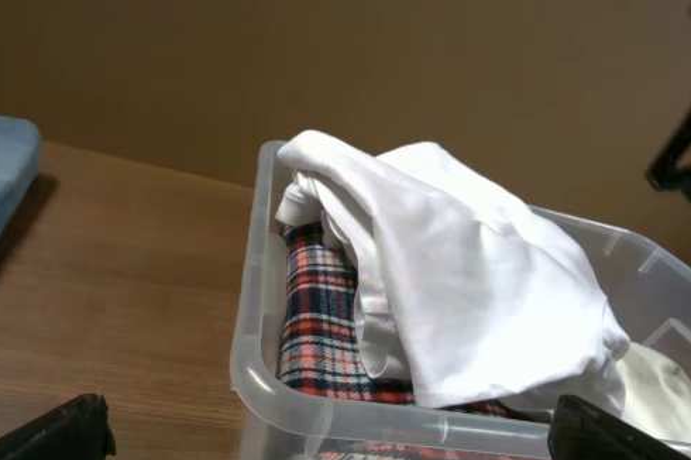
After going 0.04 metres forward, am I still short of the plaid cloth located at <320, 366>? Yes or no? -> yes
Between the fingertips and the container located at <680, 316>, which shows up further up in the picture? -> the container located at <680, 316>
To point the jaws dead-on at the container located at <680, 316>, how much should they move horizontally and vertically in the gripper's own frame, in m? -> right by 0.295 metres / down by 0.143 metres
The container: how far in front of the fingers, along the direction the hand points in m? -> 0.252 metres
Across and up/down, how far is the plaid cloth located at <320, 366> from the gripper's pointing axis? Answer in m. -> left by 0.005 metres / down by 0.056 metres
